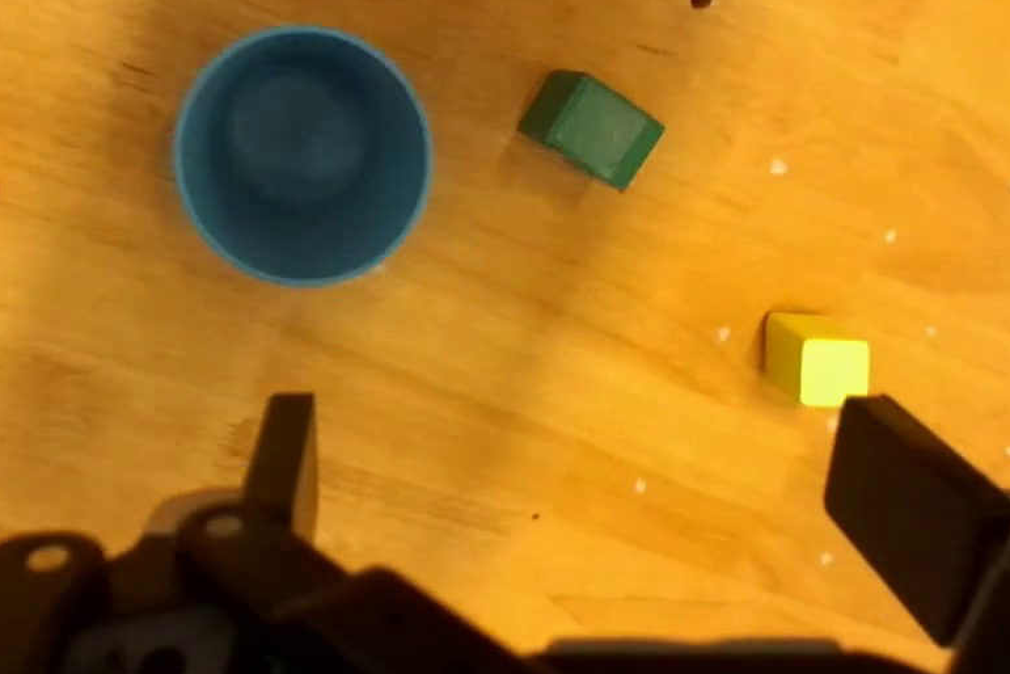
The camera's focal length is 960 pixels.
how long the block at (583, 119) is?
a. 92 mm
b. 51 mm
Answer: b
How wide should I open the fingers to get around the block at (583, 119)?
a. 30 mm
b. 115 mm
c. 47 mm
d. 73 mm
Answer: a
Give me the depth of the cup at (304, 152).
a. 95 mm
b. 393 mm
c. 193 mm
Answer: b
